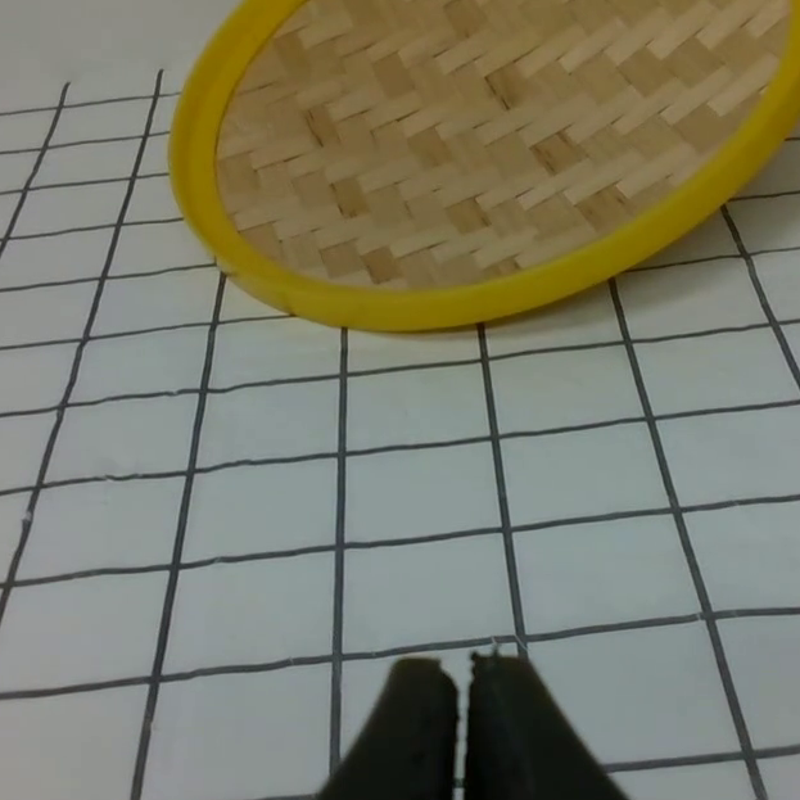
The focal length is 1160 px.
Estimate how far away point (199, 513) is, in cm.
33.3
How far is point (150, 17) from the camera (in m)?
0.549
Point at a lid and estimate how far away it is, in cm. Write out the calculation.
Position in the image: (461, 139)
Edges: (170, 153), (772, 153)
Apparent size = 772 − 170 = 602 px
Physical size ≈ 21.9 cm
Distance from the camera = focal length × physical size ÷ apparent size = 1160 × 21.9 ÷ 602 = 42.2 cm
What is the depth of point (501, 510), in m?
0.326
